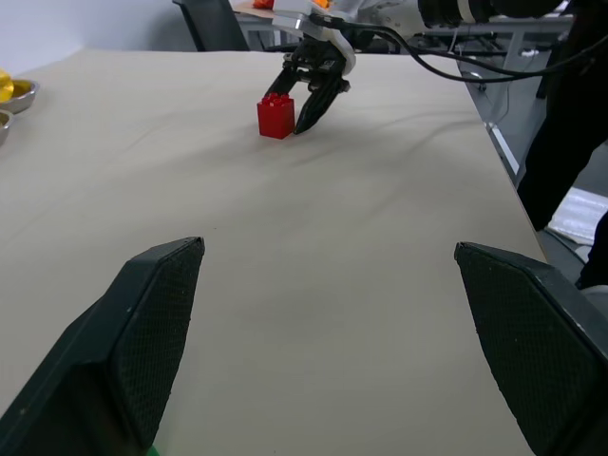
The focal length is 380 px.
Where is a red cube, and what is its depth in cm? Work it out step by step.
Location: (275, 108)
Edge pixels: (275, 93), (277, 137)
Span in pixels = √((277 - 275)² + (137 - 93)²) = 44 px
Real span ≈ 5.0 cm
Depth = focal length · real span / span in pixels = 380 · 5.0 / 44 = 43.2 cm
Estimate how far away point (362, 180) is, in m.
0.36
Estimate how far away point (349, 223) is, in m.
0.31
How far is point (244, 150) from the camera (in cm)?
42.1
